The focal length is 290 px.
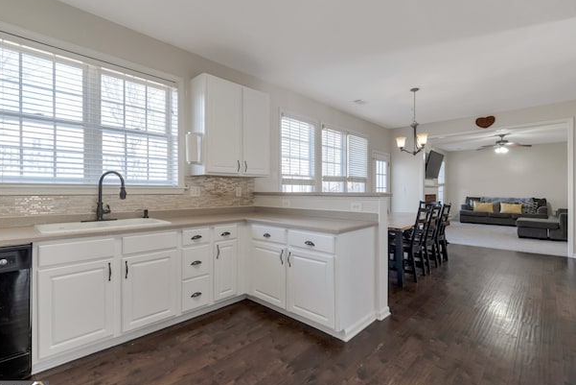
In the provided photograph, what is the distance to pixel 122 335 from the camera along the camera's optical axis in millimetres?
2168

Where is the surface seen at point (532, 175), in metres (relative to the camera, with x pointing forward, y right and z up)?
(9.14, 7.97, 0.56)

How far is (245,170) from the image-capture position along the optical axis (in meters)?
3.31

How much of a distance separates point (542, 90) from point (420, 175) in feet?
9.29

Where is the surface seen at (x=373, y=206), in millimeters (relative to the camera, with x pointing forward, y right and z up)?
(2527, 762, -129)

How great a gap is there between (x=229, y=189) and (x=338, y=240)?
1821 mm

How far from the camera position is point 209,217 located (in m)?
2.99

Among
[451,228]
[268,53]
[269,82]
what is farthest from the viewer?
[451,228]

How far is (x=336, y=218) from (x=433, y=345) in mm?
1271

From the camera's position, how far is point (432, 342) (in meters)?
2.18

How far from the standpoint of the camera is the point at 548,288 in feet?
10.9

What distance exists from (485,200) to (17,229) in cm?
1159

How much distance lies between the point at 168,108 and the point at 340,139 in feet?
11.3

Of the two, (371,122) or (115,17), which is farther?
(371,122)

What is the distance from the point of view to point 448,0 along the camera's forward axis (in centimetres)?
234

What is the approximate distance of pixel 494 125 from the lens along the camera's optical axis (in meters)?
5.55

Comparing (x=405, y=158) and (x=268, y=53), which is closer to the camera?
(x=268, y=53)

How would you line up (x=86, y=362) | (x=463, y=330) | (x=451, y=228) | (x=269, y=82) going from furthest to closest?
(x=451, y=228), (x=269, y=82), (x=463, y=330), (x=86, y=362)

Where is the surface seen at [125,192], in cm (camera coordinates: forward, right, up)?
(256, -144, 0)

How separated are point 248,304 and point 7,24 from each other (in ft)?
9.85

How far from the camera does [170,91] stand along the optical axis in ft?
10.1

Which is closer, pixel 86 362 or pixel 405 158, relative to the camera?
pixel 86 362

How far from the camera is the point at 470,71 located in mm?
3665
